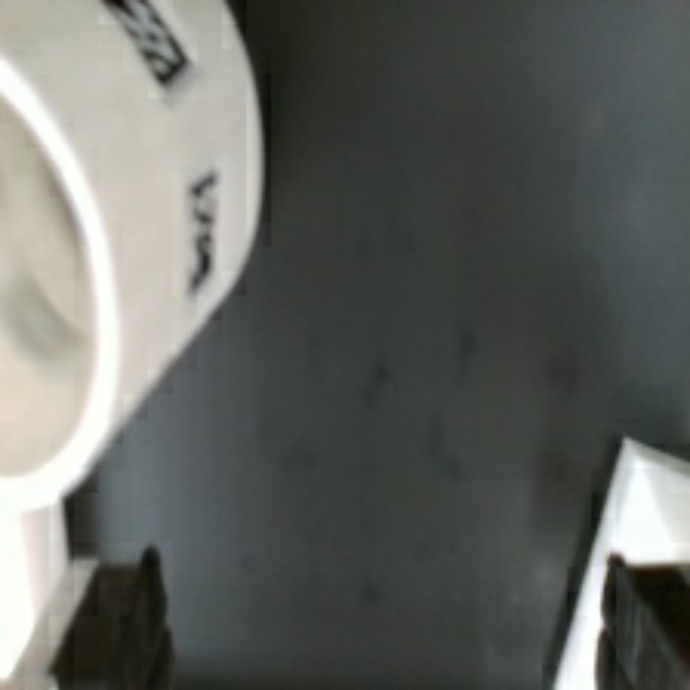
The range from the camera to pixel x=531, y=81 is 19.1 cm.
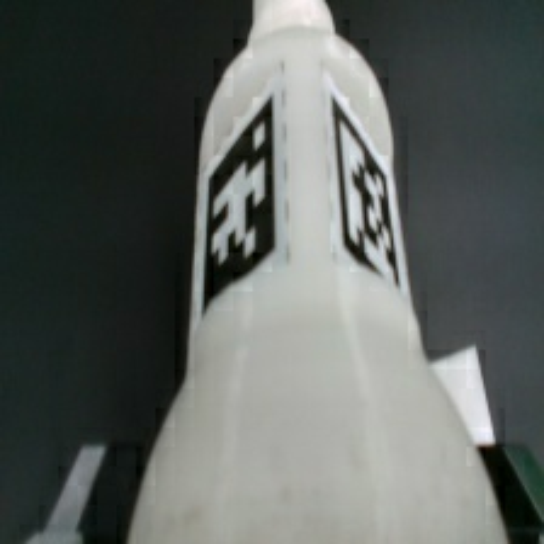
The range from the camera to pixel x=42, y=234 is 15.5 cm.
